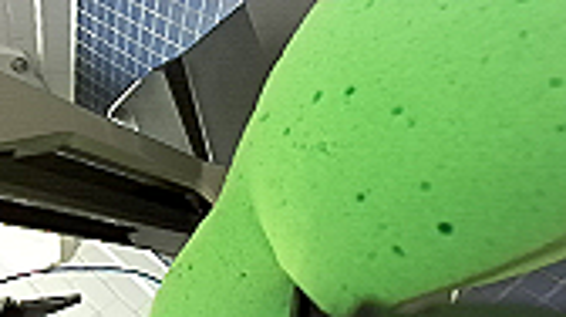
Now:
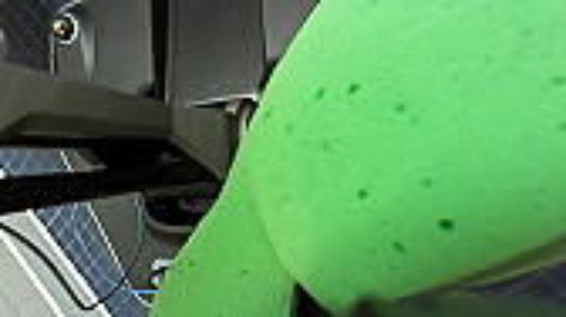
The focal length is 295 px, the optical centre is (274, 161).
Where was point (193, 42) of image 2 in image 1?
[218, 110]
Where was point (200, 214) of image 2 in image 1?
hidden
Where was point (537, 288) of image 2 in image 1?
out of view
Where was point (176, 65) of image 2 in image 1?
[211, 137]
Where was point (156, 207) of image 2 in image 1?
hidden
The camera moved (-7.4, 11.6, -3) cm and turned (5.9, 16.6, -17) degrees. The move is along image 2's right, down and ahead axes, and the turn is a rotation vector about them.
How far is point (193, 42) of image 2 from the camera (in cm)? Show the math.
Match in image 1: (218, 110)
Lens distortion: small
Without the rotation = (218, 110) rotated by (-5.9, -16.6, 17) degrees = (140, 109)
Disparity in y = 109 - 42 = 67 px
Pixels from centre = 109 - 161 = -52 px
Depth = (focal length × move down - pixels from centre × move ahead) / disparity = (295 × 11.6 - (-52) × (-3)) / 67 = (3422 - 156) / 67 = 3266 / 67 = 48.7 cm
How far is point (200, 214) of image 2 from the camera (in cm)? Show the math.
Match in image 1: hidden, so can't triangulate
Estimated depth ≈ 45.8 cm
